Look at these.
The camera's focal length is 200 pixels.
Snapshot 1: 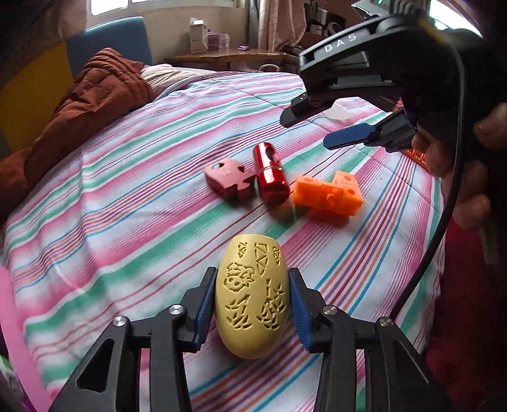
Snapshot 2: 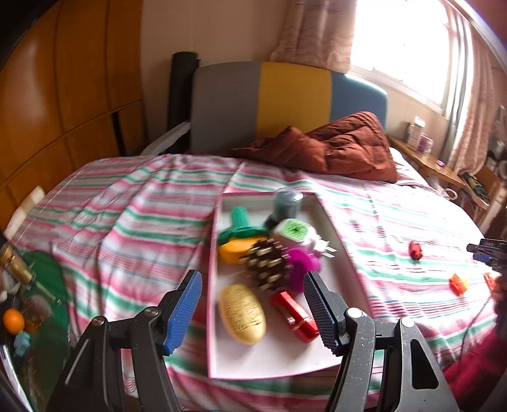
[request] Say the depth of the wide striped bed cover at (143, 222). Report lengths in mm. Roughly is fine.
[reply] Roughly 338 millimeters
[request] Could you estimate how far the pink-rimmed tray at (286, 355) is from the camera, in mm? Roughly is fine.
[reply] Roughly 178 millimeters
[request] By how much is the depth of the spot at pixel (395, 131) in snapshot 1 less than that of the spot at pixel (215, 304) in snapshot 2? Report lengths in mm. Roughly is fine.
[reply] 105 millimeters
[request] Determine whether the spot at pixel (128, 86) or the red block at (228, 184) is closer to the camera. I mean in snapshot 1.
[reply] The red block at (228, 184)
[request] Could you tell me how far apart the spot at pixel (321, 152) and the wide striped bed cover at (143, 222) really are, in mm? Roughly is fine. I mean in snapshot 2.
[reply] Roughly 470 millimeters
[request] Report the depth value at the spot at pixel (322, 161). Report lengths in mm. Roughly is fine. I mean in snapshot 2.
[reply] Roughly 477 millimeters
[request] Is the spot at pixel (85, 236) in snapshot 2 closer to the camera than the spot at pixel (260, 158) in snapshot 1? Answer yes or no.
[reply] No
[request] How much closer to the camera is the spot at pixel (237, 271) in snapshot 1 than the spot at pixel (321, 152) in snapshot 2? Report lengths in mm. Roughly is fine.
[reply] 388 millimeters
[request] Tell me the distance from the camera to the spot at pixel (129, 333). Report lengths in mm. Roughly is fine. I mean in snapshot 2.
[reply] Roughly 61 millimeters
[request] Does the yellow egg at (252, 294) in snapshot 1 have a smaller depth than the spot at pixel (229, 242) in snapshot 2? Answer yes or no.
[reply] Yes
